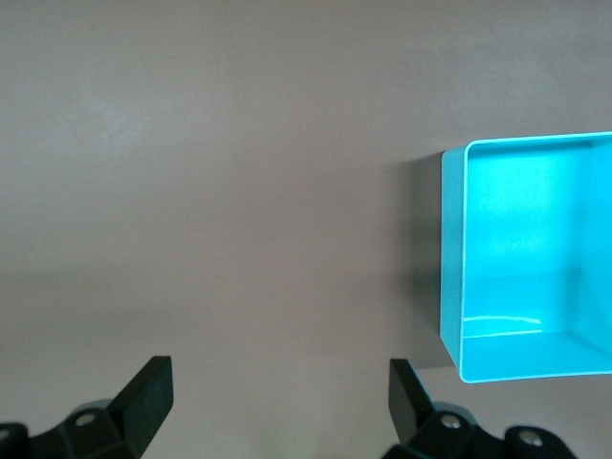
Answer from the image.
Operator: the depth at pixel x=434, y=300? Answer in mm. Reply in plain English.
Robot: The camera sees pixel x=434, y=300 at a depth of 581 mm.
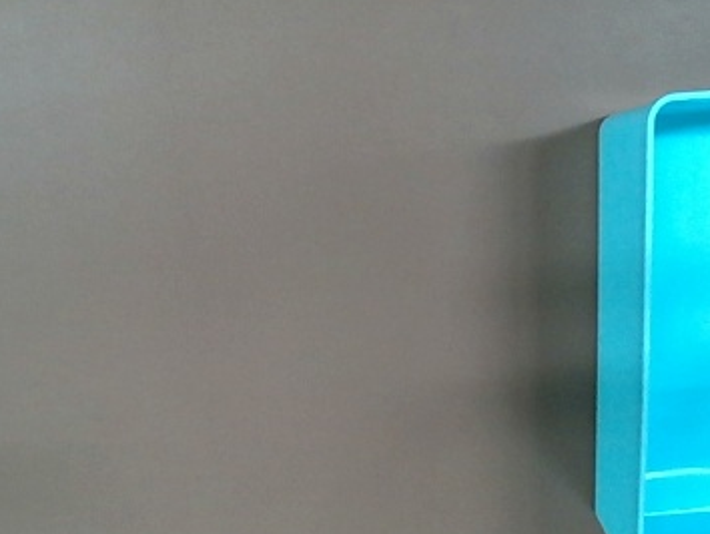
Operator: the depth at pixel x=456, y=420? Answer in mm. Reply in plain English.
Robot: The camera sees pixel x=456, y=420 at a depth of 568 mm.
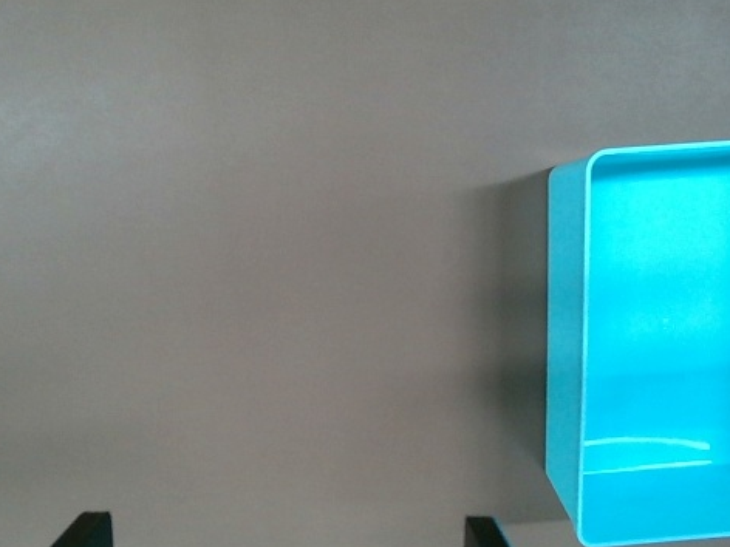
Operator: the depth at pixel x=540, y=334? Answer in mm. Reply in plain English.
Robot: The camera sees pixel x=540, y=334 at a depth of 564 mm.
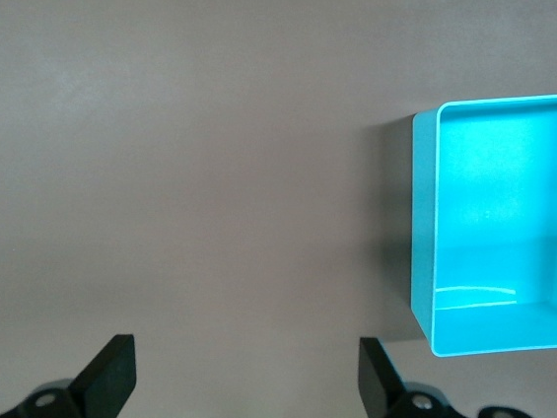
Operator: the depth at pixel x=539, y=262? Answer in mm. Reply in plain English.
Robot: The camera sees pixel x=539, y=262 at a depth of 578 mm.
